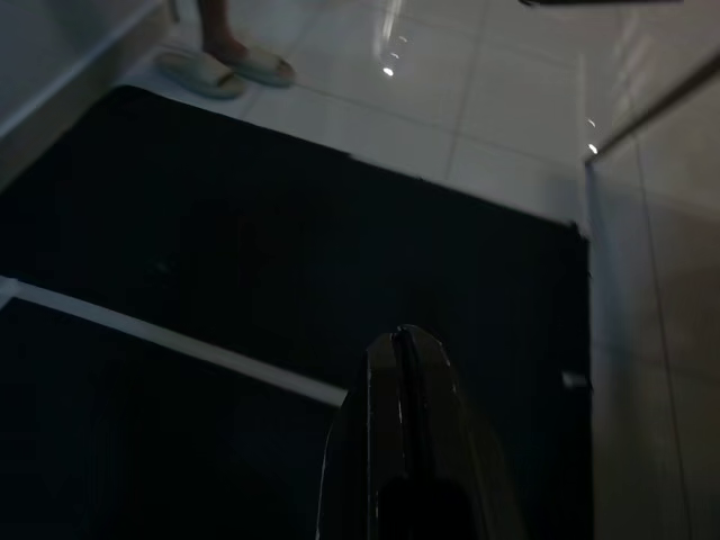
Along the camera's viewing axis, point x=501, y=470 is 7.0 cm out.
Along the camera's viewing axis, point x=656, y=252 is 95.9 cm out.
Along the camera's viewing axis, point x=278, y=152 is 94.6 cm out.
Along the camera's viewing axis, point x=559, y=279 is 88.0 cm out.
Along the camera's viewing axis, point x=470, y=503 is 6.3 cm out.
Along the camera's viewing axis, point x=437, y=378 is 8.2 cm out.
